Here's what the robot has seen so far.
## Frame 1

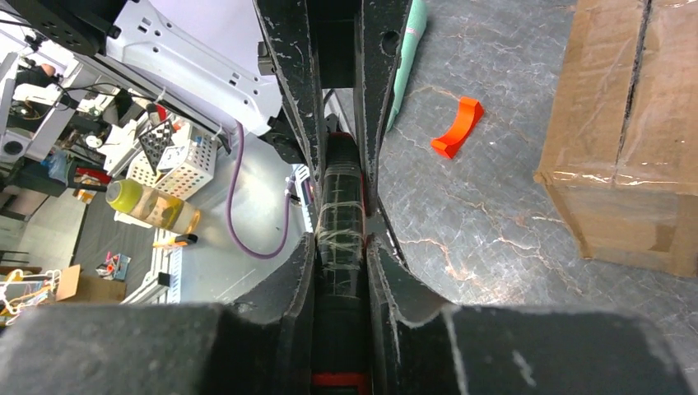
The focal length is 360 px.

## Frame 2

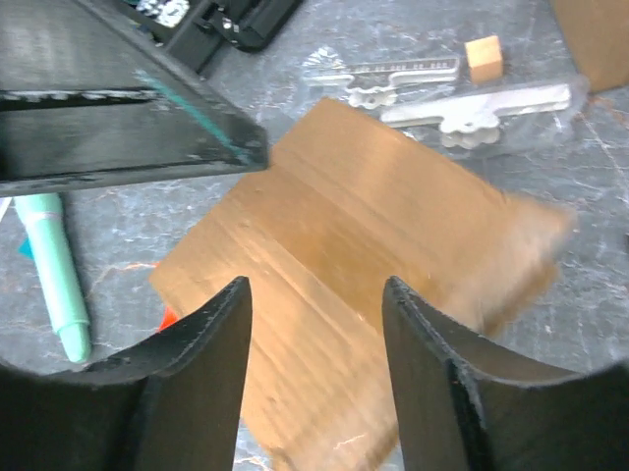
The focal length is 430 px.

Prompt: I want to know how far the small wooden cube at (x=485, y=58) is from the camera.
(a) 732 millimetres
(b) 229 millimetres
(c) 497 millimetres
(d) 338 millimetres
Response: (d) 338 millimetres

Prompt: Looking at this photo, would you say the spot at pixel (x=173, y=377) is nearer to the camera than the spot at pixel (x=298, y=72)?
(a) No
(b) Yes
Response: (b) Yes

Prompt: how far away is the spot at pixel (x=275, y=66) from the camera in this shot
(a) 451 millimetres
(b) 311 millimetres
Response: (a) 451 millimetres

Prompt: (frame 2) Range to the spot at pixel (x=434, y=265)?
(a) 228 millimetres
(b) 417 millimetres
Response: (a) 228 millimetres

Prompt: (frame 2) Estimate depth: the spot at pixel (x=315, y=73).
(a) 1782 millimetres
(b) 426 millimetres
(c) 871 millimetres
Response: (b) 426 millimetres

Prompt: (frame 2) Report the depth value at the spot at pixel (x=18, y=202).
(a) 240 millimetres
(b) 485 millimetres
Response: (b) 485 millimetres

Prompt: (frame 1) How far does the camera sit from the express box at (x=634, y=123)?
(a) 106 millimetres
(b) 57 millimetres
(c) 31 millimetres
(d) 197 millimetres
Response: (d) 197 millimetres

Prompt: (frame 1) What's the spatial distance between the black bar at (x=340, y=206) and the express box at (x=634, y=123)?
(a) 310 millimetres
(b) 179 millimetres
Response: (b) 179 millimetres

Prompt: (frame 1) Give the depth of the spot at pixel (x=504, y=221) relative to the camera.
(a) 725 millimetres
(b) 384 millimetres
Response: (b) 384 millimetres

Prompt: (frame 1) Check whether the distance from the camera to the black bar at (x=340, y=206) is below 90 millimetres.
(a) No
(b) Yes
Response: (a) No

